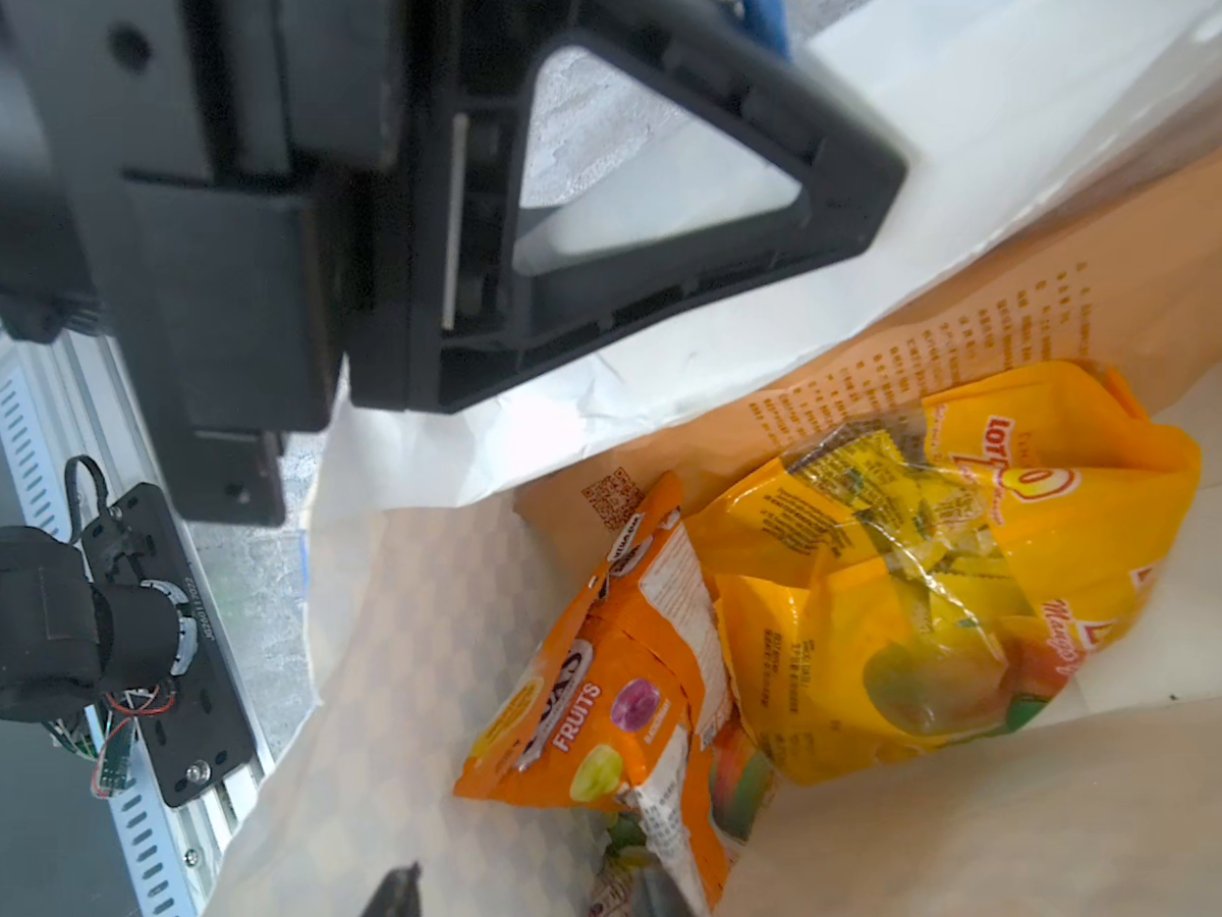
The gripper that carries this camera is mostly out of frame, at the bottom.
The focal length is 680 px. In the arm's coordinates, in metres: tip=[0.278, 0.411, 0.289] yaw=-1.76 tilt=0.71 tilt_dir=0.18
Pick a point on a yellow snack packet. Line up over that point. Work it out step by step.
Yellow snack packet: at (966, 585)
Spot straight below the gripper: (626, 780)
Offset right in the image ≈ 0.110 m
Offset up in the image ≈ 0.054 m
Image right, in the arm's axes = (cos(yaw), sin(yaw)) = (cos(-1.76), sin(-1.76)) = (-0.188, -0.982)
Image up, in the arm's axes = (-sin(yaw), cos(yaw)) = (0.982, -0.188)
Move = offset right × image right + offset up × image up = 0.110 × (-0.188, -0.982) + 0.054 × (0.982, -0.188) = (0.032, -0.118) m
Target = tip + move = (0.278, 0.411) + (0.032, -0.118) = (0.310, 0.293) m
Distance to move = √(0.032² + (-0.118)²) = 0.122 m
Lined up before moving (within 0.02 m)? 0.122 ≥ 0.02, so no
